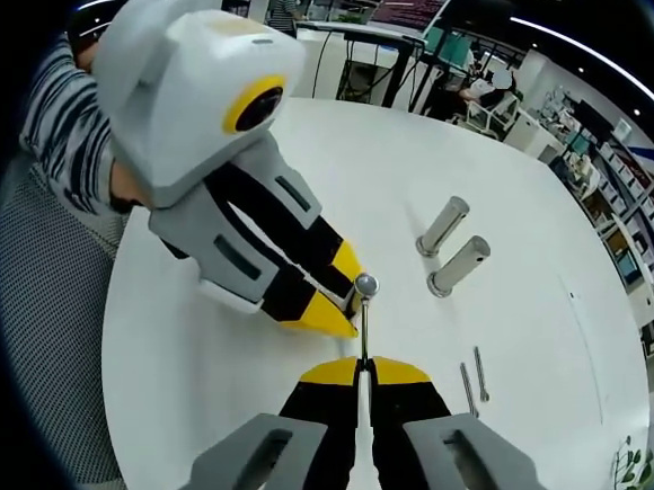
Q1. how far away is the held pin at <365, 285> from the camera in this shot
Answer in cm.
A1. 11.7 cm

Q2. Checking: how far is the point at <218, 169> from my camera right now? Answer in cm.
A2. 10.7 cm

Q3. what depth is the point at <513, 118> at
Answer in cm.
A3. 220.1 cm

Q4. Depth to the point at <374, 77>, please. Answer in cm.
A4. 181.3 cm

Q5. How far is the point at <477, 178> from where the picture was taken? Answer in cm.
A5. 34.0 cm

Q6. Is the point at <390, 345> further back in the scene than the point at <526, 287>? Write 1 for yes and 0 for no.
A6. 0

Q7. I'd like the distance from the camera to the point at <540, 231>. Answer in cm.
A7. 29.9 cm

